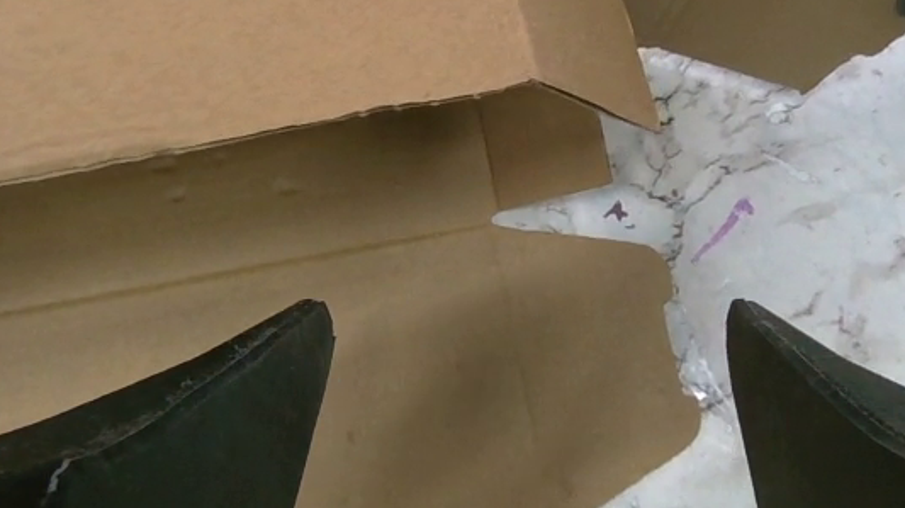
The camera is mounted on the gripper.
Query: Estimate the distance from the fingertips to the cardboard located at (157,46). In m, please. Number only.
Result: 0.08
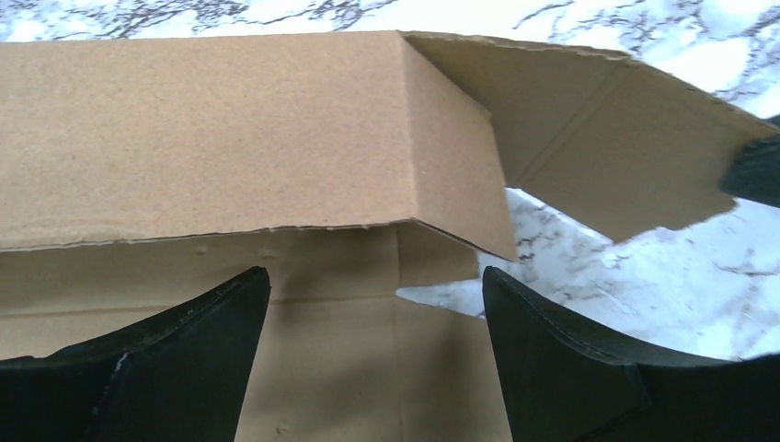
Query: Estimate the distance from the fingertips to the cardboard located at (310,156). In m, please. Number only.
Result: 0.08
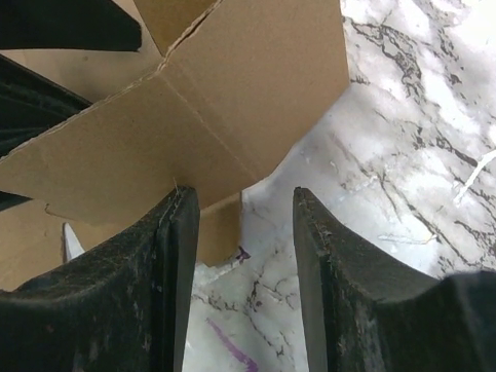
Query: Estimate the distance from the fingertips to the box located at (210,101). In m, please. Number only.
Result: 0.05
